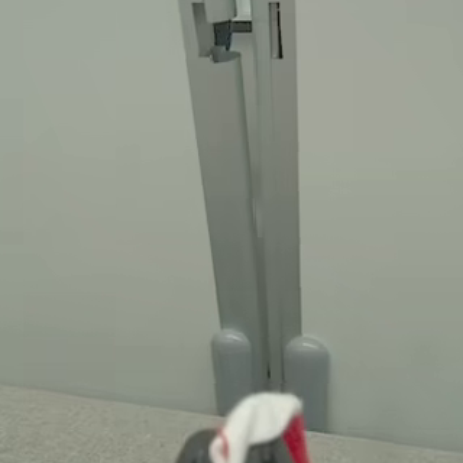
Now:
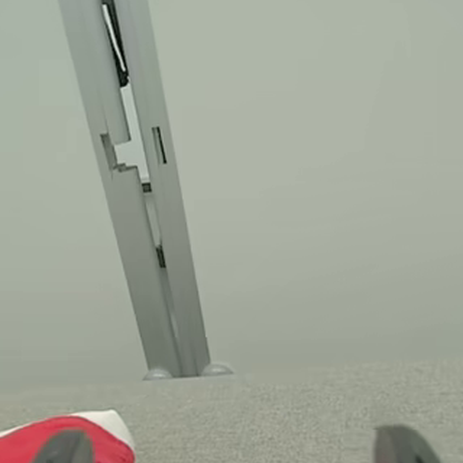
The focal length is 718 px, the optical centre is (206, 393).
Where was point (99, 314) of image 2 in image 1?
[166, 247]
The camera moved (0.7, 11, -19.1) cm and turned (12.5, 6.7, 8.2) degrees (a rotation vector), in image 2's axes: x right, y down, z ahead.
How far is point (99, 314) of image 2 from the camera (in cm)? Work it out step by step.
In image 1: (166, 247)
Lens distortion: small
Without the rotation = (166, 247) rotated by (-12.5, -6.7, -8.2) degrees = (73, 417)
Shift in y = 417 - 314 = 103 px
Pixels from centre = 417 - 393 = 24 px
Depth = (focal length · move down - pixels from centre · move ahead) / shift = (718 · 11 - 24 · (-19.1)) / 103 = (7898 - (-458.4)) / 103 = 8356.4 / 103 = 81.1 cm
